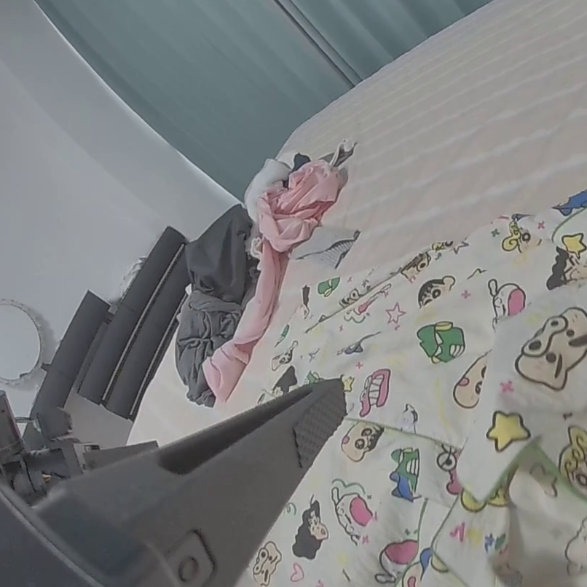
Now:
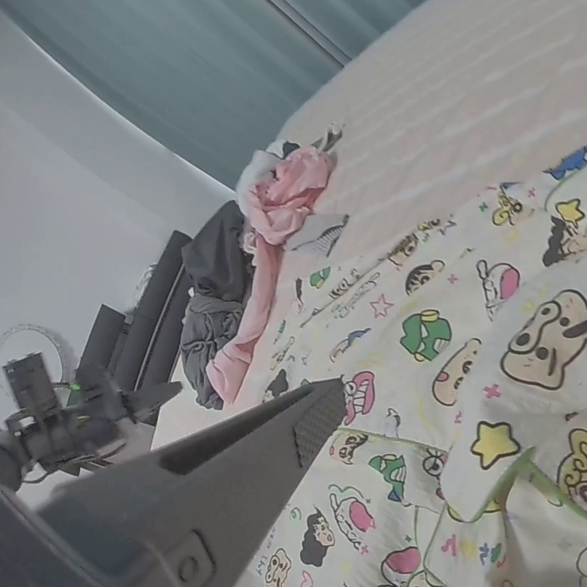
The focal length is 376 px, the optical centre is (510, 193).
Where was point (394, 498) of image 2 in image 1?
[398, 493]
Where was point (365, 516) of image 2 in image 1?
[366, 511]
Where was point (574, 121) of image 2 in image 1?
[580, 164]
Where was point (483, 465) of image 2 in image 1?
[498, 448]
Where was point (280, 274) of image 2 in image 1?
[284, 281]
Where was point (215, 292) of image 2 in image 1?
[216, 292]
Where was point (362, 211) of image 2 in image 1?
[373, 228]
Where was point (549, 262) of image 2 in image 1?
[552, 286]
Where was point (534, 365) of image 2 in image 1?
[544, 367]
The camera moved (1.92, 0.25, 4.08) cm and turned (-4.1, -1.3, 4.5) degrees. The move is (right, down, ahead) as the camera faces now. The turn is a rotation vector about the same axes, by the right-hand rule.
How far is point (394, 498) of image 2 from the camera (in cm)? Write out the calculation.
Match in image 1: (398, 493)
Lens distortion: too large to triangulate
Estimated depth ≈ 22.5 cm
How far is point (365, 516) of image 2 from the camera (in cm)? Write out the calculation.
Match in image 1: (366, 511)
Lens distortion: too large to triangulate
Estimated depth ≈ 23.6 cm
